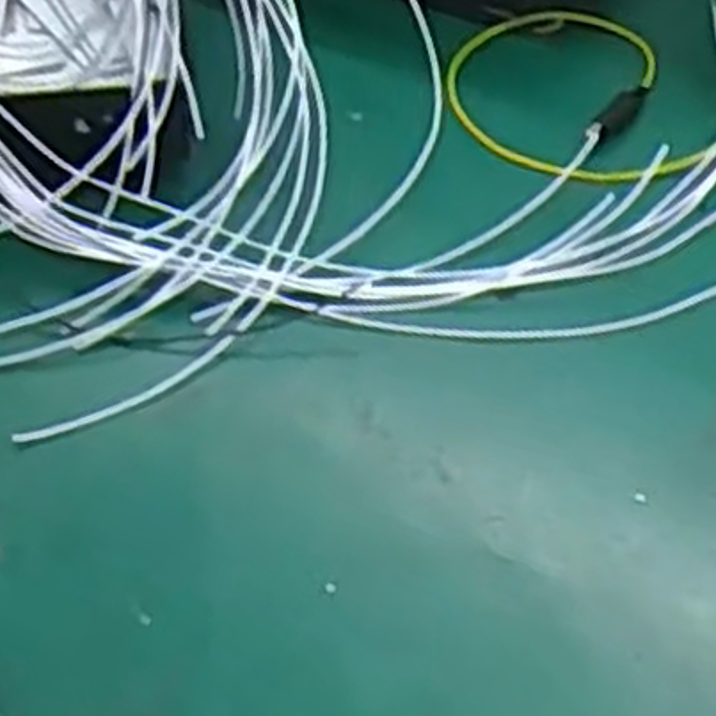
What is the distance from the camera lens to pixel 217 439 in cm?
40.6

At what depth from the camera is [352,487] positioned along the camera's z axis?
39.7 centimetres

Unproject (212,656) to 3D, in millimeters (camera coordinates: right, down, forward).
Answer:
(-38, 79, 361)

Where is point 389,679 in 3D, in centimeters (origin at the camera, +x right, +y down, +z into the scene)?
(0.8, 8.4, 35.5)

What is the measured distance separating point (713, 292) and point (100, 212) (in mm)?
209

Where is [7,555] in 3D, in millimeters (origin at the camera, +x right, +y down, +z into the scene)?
(-95, 53, 372)

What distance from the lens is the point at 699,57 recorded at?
0.515m

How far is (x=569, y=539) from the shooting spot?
38.3 centimetres

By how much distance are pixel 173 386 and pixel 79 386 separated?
29 millimetres

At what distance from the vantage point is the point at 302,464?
40.1 centimetres

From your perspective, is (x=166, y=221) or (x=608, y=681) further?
(x=166, y=221)

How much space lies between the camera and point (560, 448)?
0.403 m

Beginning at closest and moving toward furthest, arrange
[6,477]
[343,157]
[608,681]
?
[608,681]
[6,477]
[343,157]

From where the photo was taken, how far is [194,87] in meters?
0.460

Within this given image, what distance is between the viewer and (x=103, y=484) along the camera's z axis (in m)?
0.393

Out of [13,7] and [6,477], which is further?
[13,7]

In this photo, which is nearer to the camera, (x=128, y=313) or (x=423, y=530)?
(x=423, y=530)

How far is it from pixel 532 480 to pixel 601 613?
0.047 metres

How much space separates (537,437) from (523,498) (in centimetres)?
2.2

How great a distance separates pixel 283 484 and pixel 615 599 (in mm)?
101

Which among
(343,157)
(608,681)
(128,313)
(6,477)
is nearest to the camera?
(608,681)

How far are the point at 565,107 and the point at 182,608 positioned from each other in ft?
0.803

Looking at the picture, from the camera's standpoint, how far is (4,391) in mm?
412
